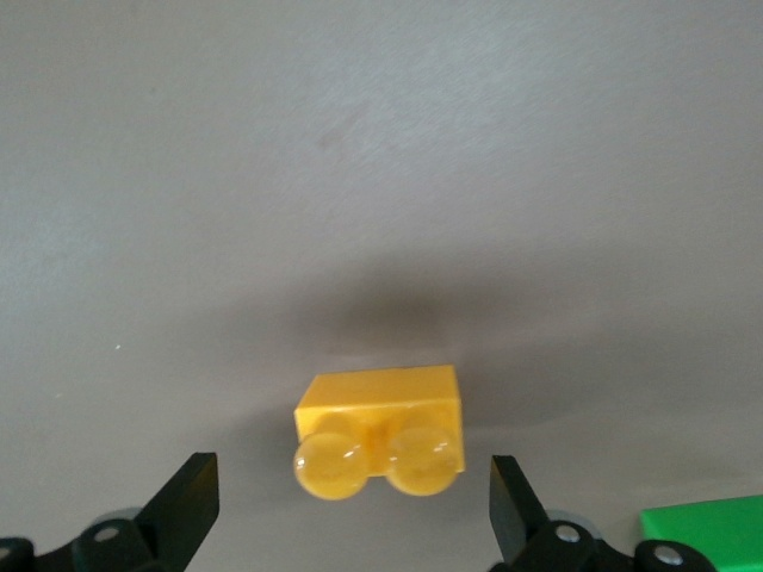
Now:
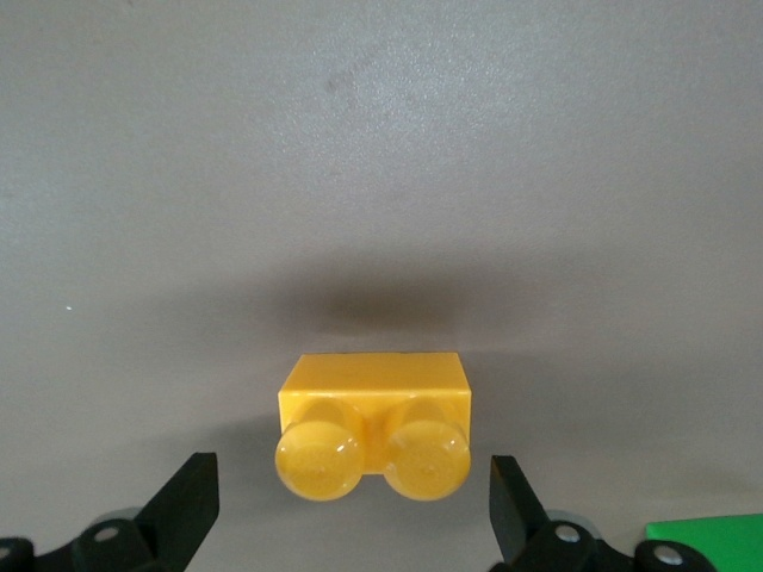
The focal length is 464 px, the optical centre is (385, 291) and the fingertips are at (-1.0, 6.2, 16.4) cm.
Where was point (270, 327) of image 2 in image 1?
[284, 350]
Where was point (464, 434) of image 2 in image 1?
[454, 437]
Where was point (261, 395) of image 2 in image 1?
[282, 409]
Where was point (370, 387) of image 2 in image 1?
[373, 401]
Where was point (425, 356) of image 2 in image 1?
[422, 370]
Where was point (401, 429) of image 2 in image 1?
[399, 435]
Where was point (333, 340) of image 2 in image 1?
[342, 360]
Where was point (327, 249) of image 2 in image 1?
[331, 281]
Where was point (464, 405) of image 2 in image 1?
[455, 412]
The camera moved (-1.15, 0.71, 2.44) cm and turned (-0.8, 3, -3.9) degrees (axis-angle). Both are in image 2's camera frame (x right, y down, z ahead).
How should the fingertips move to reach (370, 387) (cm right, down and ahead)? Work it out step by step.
Match in image 1: (373, 401)
Lens distortion: small
Corrected for the turn = (373, 401) rotated by (0.8, -3, 3.9) degrees = (341, 393)
Shift in x = 341 - 370 = -29 px
Pixels from centre = 341 - 385 = -44 px
Depth = (focal length * move right - pixels from centre * move ahead) / shift = (464 * (-1.15) - (-44) * 2.44) / (-29) = (-533.6 - (-107.36)) / (-29) = -426.24 / (-29) = 14.7 cm
Right of the camera = (x - centre x) * depth / focal length = (370 - 385) * 14.7 / 464 = -0.5 cm
Down from the camera = (y - centre y) * depth / focal length = (387 - 291) * 14.7 / 464 = 3.0 cm
Offset = (right, down, depth) - fingertips = (-0.5, 3.0, 14.7) - (-1.0, 6.2, 16.4) = (0.5, -3.2, -1.7) cm
Would the fingertips close on that exact spot? no
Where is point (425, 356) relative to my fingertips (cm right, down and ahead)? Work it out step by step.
Match in image 1: (422, 370)
Lens distortion: small
Corrected for the turn = (422, 370) rotated by (0.8, -3, 3.9) degrees = (392, 365)
Shift in x = 392 - 425 = -33 px
Pixels from centre = 392 - 385 = 7 px
Depth = (focal length * move right - pixels from centre * move ahead) / shift = (464 * (-1.15) - 7 * 2.44) / (-33) = (-533.6 - 17.08) / (-33) = -550.68 / (-33) = 16.7 cm
Right of the camera = (x - centre x) * depth / focal length = (425 - 385) * 16.7 / 464 = 1.4 cm
Down from the camera = (y - centre y) * depth / focal length = (356 - 291) * 16.7 / 464 = 2.3 cm
Offset = (right, down, depth) - fingertips = (1.4, 2.3, 16.7) - (-1.0, 6.2, 16.4) = (2.4, -3.9, 0.3) cm
Would the fingertips close on that exact spot? no
